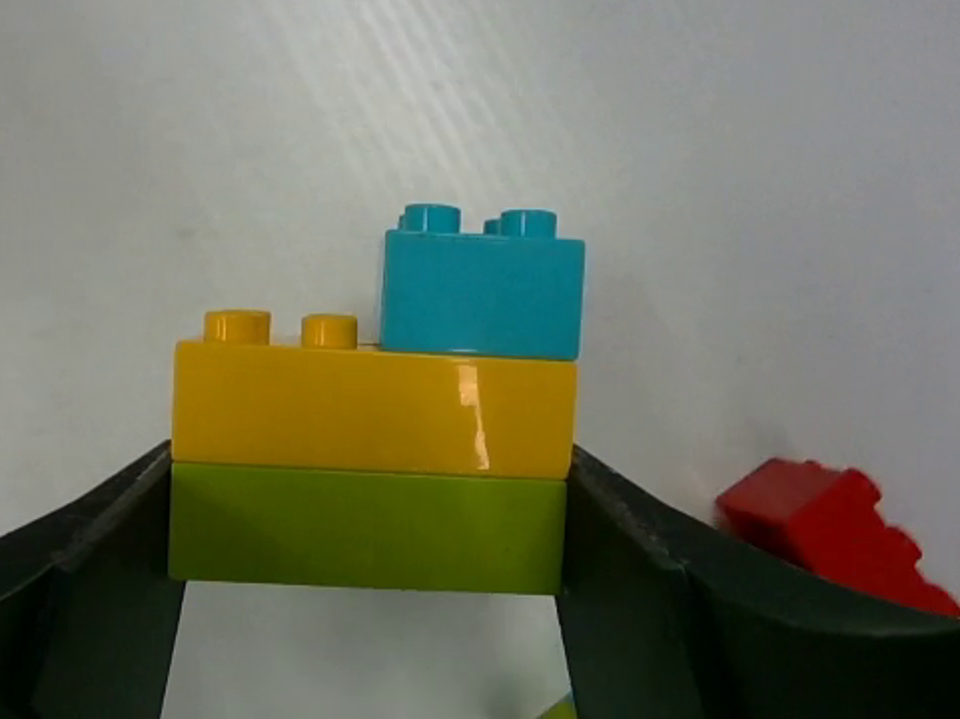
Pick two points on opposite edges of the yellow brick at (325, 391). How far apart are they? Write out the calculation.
True size: about 6.2 cm
Edge pixels: (173, 384), (574, 405)
Size in pixels = sqrt((574 - 173)^2 + (405 - 384)^2) = 402 px
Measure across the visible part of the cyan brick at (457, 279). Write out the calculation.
True size: about 3.1 cm
Edge pixels: (385, 275), (584, 287)
Size in pixels = sqrt((584 - 385)^2 + (287 - 275)^2) = 199 px
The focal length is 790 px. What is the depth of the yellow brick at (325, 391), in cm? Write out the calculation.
Distance = focal length * true size / size in pixels = 790 * 6.2 / 402 = 12.2 cm
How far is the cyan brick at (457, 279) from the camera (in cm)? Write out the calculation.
Distance = focal length * true size / size in pixels = 790 * 3.1 / 199 = 12.3 cm
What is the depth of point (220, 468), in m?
0.12
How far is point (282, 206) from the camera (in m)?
0.20
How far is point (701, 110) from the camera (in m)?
0.20
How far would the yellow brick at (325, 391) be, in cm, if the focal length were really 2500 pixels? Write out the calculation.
Distance = focal length * true size / size in pixels = 2500 * 6.2 / 402 = 38.6 cm
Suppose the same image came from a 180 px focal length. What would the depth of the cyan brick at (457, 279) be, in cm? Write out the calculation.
Distance = focal length * true size / size in pixels = 180 * 3.1 / 199 = 2.8 cm
